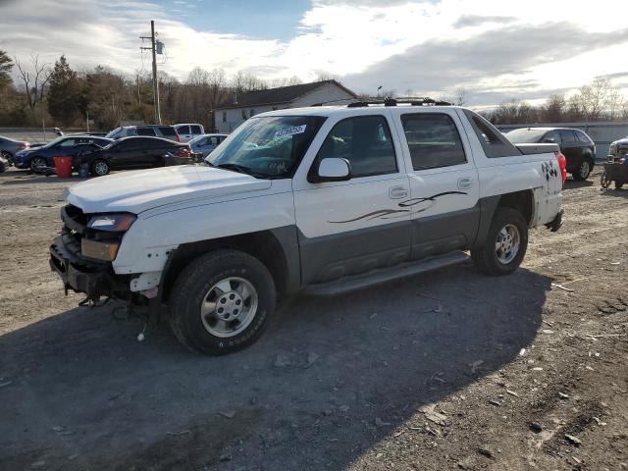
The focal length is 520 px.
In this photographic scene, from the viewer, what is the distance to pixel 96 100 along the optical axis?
2689 inches

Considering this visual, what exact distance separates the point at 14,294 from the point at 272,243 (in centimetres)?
323

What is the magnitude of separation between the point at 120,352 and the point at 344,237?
2.11m

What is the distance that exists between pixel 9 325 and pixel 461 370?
13.2 ft

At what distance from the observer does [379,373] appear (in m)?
3.88

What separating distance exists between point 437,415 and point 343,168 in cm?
199

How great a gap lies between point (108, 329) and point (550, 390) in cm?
367

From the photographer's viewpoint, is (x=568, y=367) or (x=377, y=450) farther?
(x=568, y=367)

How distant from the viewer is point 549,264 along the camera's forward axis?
6.74 metres

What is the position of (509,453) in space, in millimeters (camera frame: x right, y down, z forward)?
(1110, 1238, 2941)

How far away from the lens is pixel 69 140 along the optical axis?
21.0 metres

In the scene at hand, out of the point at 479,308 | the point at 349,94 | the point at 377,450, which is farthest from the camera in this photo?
the point at 349,94

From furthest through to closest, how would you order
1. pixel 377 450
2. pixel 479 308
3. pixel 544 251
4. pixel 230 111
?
1. pixel 230 111
2. pixel 544 251
3. pixel 479 308
4. pixel 377 450

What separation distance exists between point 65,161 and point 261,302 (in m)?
17.2

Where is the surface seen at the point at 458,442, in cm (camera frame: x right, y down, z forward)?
(85, 121, 305)

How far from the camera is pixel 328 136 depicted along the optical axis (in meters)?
4.55

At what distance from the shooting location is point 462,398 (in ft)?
11.6

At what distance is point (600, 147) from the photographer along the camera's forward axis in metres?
28.2

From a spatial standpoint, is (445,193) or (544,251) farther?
(544,251)

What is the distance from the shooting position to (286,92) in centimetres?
5594

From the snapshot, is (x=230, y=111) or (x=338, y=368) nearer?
(x=338, y=368)

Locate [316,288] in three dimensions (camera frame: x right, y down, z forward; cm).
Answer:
(2, 48, 462)

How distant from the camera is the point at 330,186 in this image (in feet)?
14.7
